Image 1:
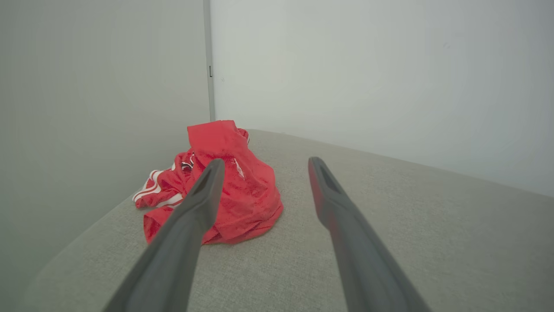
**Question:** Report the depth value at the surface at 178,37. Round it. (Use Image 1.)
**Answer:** It's roughly 57 cm from the lens.

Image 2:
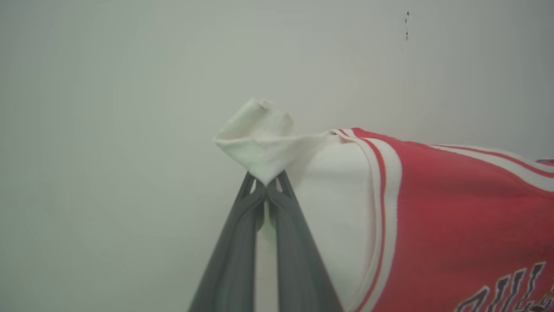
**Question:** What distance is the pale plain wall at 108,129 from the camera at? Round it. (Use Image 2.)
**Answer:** Estimated at 29 cm.

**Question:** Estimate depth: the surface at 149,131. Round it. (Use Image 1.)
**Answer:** I'd say 56 cm.

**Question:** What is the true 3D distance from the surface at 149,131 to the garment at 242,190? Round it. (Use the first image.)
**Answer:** Looks like 43 cm.

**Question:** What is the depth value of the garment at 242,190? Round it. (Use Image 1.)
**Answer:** Approximately 25 cm.

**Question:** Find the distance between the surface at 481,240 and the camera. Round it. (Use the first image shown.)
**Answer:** Around 26 cm.

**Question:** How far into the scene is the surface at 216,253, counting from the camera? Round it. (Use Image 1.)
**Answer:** The surface at 216,253 sits about 23 cm away.

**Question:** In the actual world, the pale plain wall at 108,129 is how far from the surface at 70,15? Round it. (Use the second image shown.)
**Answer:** That's roughly 15 cm.

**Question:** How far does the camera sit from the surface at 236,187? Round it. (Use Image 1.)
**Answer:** 25 cm or so.

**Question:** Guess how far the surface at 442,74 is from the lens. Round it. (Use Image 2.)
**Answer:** Roughly 37 cm.

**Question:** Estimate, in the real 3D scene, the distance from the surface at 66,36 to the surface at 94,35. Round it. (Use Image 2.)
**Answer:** Close to 4 cm.

